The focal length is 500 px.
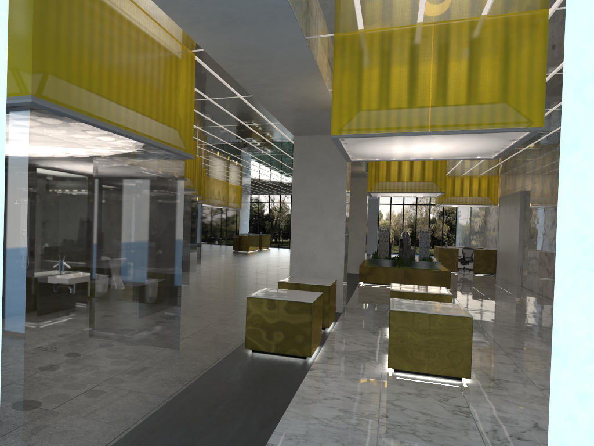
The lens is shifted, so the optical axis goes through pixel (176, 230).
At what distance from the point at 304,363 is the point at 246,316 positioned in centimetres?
140

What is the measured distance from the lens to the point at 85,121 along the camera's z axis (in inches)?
253

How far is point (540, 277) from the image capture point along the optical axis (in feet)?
68.2

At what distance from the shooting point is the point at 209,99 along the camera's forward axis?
13405 mm

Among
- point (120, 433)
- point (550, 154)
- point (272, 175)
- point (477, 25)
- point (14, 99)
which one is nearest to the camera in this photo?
point (14, 99)

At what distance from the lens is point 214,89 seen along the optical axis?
12.3 meters

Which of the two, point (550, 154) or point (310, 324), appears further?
point (550, 154)

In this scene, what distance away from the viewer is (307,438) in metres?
6.02

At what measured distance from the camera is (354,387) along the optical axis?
7.99 meters

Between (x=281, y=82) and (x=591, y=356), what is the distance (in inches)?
385

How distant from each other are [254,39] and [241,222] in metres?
46.0

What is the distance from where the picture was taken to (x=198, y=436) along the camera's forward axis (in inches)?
236

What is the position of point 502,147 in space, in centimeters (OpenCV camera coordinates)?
(602, -154, 915)

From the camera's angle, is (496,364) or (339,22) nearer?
(339,22)

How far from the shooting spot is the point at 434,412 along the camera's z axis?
7.04 metres

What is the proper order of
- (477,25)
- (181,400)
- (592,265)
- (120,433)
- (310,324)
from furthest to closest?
(310,324), (477,25), (181,400), (120,433), (592,265)

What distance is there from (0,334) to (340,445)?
19.8 feet

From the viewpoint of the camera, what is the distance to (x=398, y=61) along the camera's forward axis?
818 cm

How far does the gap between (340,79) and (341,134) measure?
0.95 metres

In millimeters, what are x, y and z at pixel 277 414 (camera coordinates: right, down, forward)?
(1370, 2512, 6772)

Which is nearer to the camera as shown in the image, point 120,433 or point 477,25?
point 120,433

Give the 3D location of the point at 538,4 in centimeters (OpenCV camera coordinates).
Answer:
(528, -328, 720)

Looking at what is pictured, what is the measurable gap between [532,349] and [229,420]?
27.7 feet
